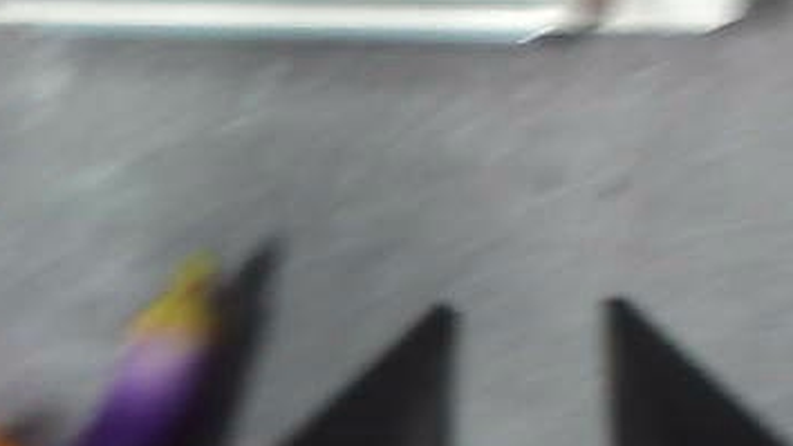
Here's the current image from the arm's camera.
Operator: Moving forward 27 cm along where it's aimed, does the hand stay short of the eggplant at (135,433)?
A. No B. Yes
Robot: A
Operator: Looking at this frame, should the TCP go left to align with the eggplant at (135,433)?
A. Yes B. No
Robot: A
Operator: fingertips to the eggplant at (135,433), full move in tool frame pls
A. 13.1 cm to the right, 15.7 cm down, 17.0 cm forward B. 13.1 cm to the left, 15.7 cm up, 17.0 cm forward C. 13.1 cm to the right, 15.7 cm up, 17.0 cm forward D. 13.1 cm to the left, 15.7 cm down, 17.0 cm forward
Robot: D
